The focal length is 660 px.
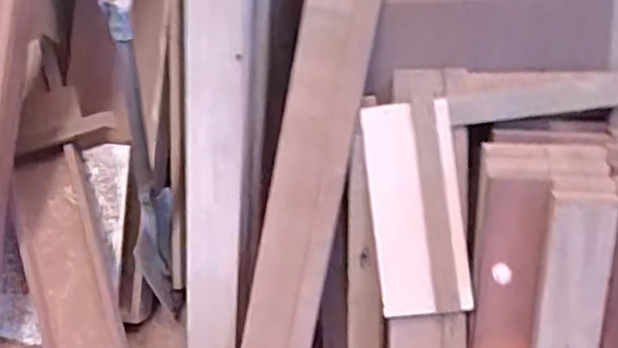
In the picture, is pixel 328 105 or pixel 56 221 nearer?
pixel 328 105

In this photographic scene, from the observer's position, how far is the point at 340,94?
1.42 metres

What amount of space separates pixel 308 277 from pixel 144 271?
19.72 inches

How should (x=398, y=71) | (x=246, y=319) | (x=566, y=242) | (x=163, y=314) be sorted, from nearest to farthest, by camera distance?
(x=566, y=242)
(x=398, y=71)
(x=246, y=319)
(x=163, y=314)

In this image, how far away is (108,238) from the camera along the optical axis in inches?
67.93

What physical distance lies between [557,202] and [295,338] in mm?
688

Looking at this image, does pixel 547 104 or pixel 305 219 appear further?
pixel 305 219

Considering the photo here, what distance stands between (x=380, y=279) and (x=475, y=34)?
578 millimetres

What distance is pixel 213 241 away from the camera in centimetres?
178.7

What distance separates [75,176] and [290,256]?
0.59 metres

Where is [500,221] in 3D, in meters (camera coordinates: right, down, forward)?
(0.371, 0.092, 1.277)

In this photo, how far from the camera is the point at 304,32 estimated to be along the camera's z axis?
1.39 metres

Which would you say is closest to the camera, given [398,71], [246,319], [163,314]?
[398,71]

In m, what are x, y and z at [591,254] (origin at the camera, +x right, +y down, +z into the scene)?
(0.535, 0.153, 1.245)

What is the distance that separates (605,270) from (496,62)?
1.575ft

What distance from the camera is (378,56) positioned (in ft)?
4.58

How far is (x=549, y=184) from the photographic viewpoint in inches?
49.10

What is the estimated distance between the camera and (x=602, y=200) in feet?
4.00

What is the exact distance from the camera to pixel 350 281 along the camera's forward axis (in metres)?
1.52

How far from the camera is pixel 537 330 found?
1.32 meters

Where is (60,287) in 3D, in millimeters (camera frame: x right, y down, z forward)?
(-625, 285, 1655)

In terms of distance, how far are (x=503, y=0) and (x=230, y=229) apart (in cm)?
88.8

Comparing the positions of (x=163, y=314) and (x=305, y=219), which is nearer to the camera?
(x=305, y=219)
